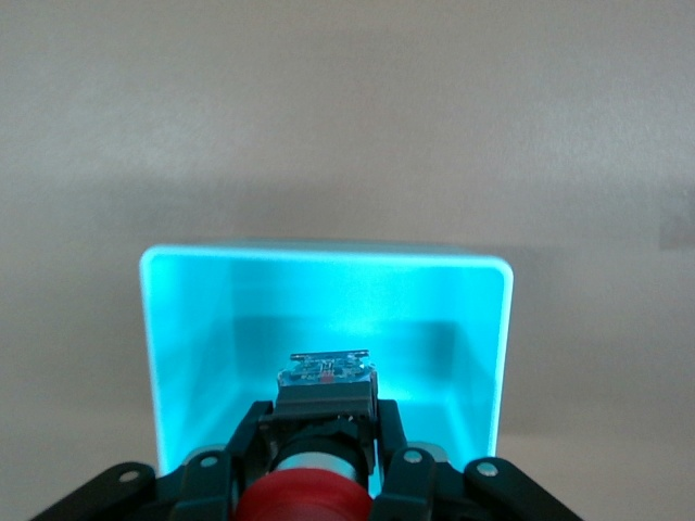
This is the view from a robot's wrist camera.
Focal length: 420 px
**The red button seen at x=299, y=499 or the spot at x=77, y=254: which one is farther away from the camera?**
the spot at x=77, y=254

**Does the spot at x=545, y=352 sit beyond the 9 cm mark from the camera? Return a boolean.**
true

**camera to the spot at x=337, y=225 distance pls**
around 22.4 cm

**30 cm — is the spot at x=649, y=49 closer than that to the camera? Return a boolean.**
true

